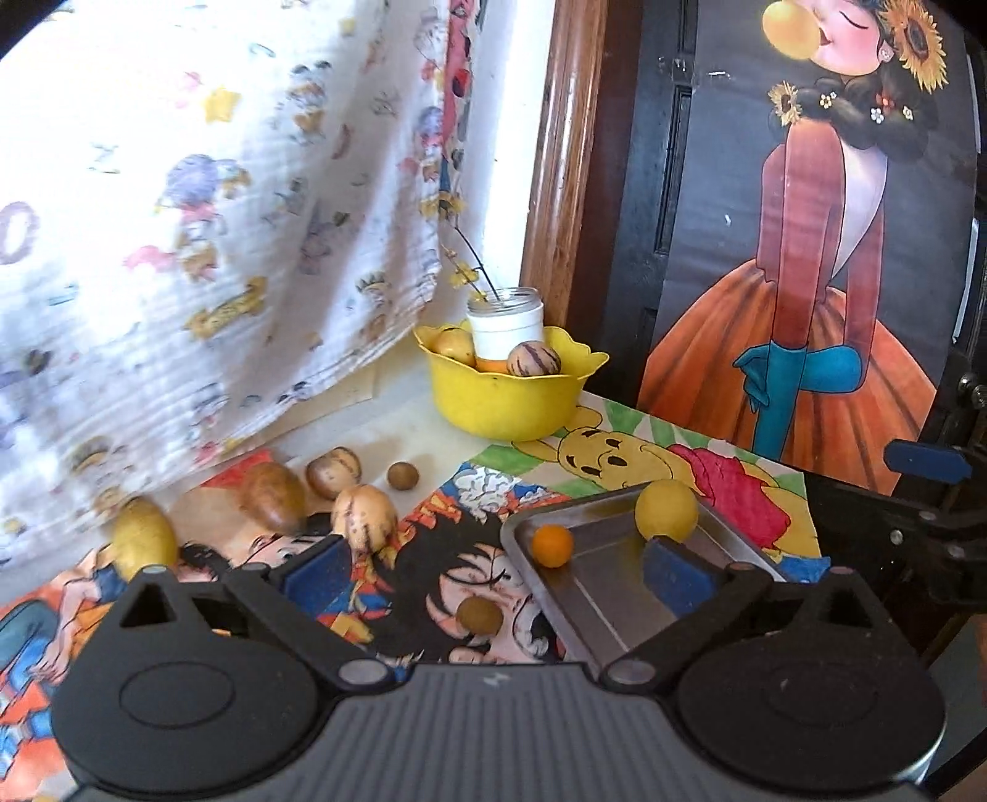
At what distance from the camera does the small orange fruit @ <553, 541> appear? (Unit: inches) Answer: 13.3
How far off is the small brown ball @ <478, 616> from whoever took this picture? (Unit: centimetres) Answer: 27.4
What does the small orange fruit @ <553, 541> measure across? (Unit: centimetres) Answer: 3.3
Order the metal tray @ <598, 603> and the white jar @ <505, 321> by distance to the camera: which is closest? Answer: metal tray
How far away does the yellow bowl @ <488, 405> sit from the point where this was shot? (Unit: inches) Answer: 18.5
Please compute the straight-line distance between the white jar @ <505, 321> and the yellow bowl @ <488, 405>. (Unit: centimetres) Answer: 8.8
